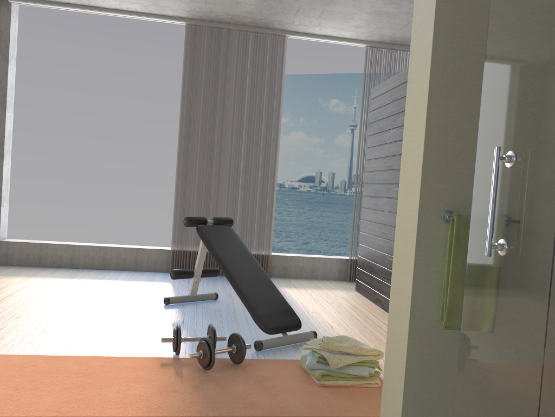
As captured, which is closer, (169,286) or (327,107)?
(169,286)

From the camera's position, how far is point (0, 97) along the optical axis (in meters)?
5.01

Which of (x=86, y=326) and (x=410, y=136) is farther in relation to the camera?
(x=86, y=326)

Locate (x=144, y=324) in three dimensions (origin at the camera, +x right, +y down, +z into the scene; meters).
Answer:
(-0.93, 0.81, 3.37)

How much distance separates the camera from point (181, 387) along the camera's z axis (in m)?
2.37

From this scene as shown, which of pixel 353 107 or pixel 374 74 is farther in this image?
pixel 353 107

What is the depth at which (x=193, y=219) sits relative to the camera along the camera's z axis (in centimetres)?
379

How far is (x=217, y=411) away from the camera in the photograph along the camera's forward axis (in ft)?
7.05

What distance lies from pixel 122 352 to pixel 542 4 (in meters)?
2.61

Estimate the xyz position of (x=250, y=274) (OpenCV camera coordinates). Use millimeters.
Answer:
(-195, 478, 3489)

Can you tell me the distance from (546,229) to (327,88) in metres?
35.4

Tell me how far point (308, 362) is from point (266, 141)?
3.23 m

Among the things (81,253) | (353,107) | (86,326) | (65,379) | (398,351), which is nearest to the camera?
(398,351)

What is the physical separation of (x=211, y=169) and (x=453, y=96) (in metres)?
3.78

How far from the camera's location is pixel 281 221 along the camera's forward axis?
120 ft

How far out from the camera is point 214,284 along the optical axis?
4.93 m

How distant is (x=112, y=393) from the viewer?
224 centimetres

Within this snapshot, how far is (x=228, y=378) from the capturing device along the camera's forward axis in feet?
8.28

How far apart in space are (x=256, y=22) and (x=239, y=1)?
550 mm

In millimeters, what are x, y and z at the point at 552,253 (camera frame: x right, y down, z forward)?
(648, 107, 1131)

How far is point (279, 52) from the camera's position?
5.37 metres

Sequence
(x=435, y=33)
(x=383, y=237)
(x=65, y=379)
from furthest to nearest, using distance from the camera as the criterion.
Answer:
(x=383, y=237) → (x=65, y=379) → (x=435, y=33)

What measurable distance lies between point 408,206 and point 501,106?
589mm
